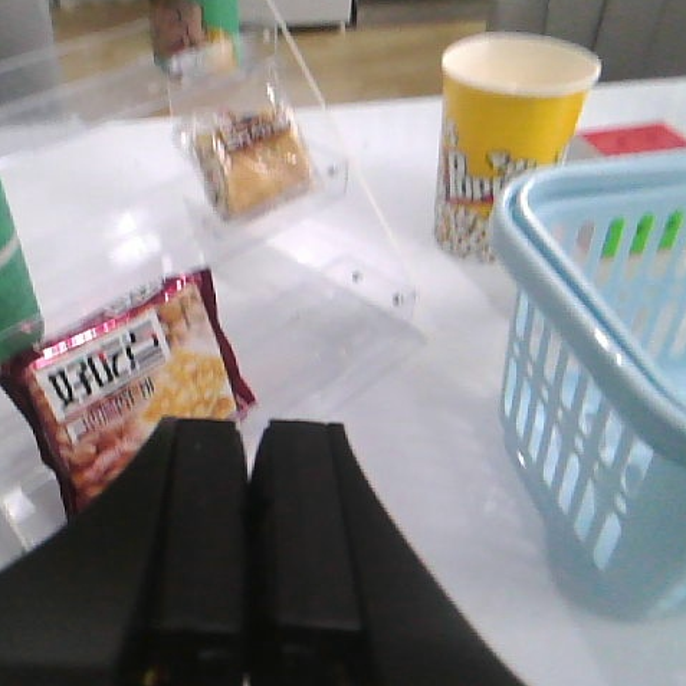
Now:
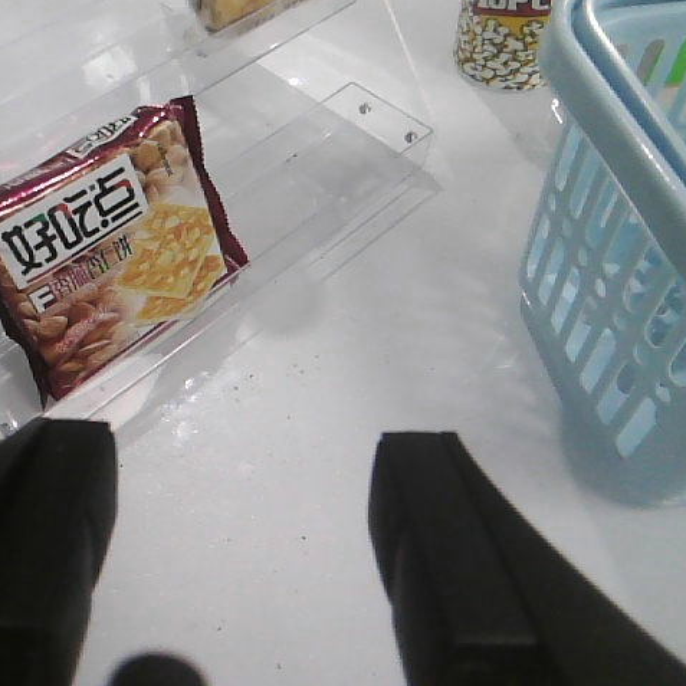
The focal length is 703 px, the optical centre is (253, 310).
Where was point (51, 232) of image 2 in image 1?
[88, 374]
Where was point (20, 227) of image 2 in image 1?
[64, 370]
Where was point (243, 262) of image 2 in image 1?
[251, 402]
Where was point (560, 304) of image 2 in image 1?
[533, 434]
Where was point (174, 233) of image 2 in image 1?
[191, 376]
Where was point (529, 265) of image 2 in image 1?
[506, 403]
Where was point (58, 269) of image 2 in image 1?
[92, 405]
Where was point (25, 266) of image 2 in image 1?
[64, 402]
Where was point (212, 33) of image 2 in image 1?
[225, 221]
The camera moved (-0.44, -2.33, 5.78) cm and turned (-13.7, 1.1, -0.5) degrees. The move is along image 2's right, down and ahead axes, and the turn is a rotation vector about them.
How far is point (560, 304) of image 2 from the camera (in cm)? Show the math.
Same point in image 1: (533, 434)
Lens distortion: small
Corrected for the turn = (533, 434) rotated by (13.7, -1.1, 0.5) degrees = (513, 267)
Parallax in x = 513 − 560 = -47 px
Pixels from centre = 513 − 253 = 260 px
Depth = (focal length × move right − pixels from centre × move ahead) ÷ parallax = (703 × (-0.44) − 260 × 5.78) ÷ (-47) = (-309.32 − 1502.8) ÷ (-47) = -1812.12 ÷ (-47) = 38.6 cm
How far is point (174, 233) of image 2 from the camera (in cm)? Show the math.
Same point in image 1: (191, 376)
Lens distortion: small
Corrected for the turn = (191, 376) rotated by (13.7, -1.1, 0.5) degrees = (177, 206)
Parallax in y = 206 − 233 = -27 px
Pixels from centre = 206 − 310 = -104 px
Depth = (focal length × move down − pixels from centre × move ahead) ÷ parallax = (703 × (-2.33) − (-104) × 5.78) ÷ (-27) = (-1637.99 − (-601.12)) ÷ (-27) = -1036.87 ÷ (-27) = 38.4 cm
